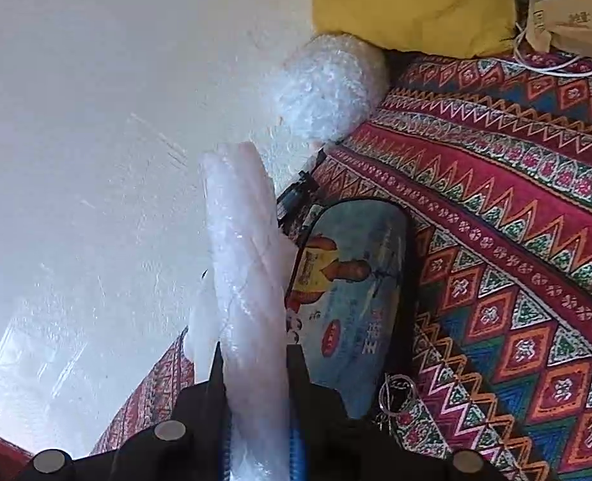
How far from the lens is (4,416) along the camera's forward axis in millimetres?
743

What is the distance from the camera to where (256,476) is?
8.4 cm

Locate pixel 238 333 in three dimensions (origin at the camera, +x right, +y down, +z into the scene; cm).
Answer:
(-1.5, 2.4, 10.0)

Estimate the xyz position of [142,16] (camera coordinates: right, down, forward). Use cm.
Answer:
(-23.8, -36.5, 52.5)

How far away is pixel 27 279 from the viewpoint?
2.101ft

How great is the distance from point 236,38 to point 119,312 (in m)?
0.557

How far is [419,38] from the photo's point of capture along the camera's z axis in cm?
46.8

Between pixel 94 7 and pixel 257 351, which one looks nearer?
pixel 257 351

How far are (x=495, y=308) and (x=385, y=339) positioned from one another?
0.279 ft

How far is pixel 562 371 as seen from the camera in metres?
0.192

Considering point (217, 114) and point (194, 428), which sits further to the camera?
point (217, 114)

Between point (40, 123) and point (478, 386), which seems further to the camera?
point (40, 123)

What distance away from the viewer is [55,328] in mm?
694

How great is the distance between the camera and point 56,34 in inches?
19.52

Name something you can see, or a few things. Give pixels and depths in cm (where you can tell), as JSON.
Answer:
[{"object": "red patterned cloth", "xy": [578, 241], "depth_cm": 22.9}, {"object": "printed pencil case", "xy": [351, 298]}, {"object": "key ring", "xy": [397, 391]}, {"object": "bubble-wrap ball", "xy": [332, 88], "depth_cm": 55.8}]

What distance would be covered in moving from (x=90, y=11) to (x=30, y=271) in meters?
0.495

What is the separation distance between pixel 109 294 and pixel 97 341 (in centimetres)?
12.3

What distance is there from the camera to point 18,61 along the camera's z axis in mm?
492
